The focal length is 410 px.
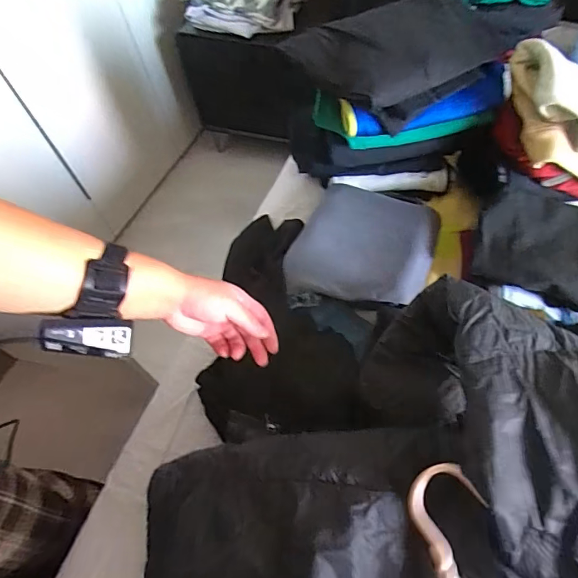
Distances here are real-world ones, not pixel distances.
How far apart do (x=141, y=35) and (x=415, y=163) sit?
49.68 inches

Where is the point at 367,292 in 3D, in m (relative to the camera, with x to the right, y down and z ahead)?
(0.125, 0.005, 0.627)

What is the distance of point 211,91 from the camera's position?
158.5 cm

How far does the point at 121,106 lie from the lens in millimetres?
1592

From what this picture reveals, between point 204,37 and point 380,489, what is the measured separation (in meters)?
1.519

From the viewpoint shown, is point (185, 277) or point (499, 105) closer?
point (185, 277)

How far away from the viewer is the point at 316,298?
25.67 inches

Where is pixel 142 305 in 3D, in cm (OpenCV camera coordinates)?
(-13.6, 1.6, 42.9)

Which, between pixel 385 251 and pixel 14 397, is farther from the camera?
pixel 14 397

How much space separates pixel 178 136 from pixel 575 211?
1443mm

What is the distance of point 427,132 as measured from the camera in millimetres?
661

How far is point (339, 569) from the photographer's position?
1.222ft

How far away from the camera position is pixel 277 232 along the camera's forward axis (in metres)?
0.784

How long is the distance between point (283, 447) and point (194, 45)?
147.7 centimetres

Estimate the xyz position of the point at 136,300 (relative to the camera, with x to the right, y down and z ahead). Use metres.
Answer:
(-0.139, 0.011, 0.423)

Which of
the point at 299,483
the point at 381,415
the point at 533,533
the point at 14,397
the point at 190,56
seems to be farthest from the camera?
the point at 190,56

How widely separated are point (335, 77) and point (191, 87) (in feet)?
3.767

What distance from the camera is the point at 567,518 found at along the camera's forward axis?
0.285 metres

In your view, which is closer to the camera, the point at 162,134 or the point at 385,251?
the point at 385,251

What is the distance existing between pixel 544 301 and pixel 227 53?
1.310 m

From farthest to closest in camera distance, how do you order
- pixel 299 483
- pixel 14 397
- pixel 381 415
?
pixel 14 397 → pixel 381 415 → pixel 299 483

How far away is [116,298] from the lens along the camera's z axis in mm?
414

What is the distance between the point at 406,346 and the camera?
457 mm
